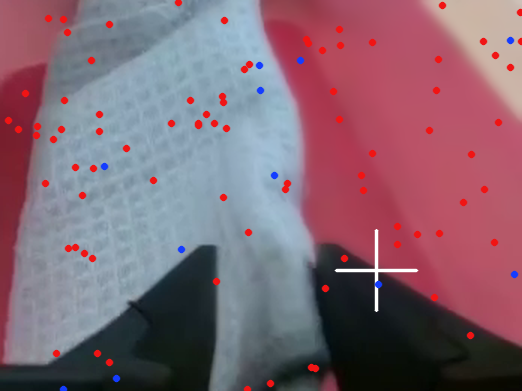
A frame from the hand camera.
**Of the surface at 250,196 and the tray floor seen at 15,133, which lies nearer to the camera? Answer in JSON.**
{"answer": "surface at 250,196"}

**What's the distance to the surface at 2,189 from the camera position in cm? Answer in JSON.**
{"answer_cm": 20.4}

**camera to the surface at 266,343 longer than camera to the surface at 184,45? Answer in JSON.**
{"answer": false}

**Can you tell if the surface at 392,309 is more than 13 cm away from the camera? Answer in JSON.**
{"answer": false}

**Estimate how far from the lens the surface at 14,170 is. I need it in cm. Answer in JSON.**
{"answer_cm": 20.9}

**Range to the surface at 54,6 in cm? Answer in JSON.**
{"answer_cm": 22.6}

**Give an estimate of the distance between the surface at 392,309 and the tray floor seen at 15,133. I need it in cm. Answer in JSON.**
{"answer_cm": 20.5}

